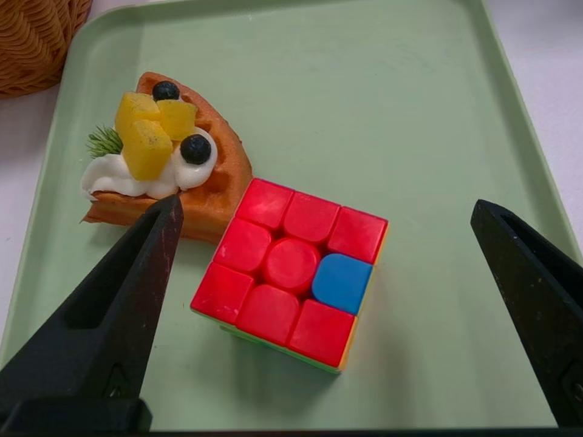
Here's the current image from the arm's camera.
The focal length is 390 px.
**Can the hand, opened 2.8 cm, get around the puzzle cube?**
No.

**Find the depth of the toy pastry. Round it.**
17 cm.

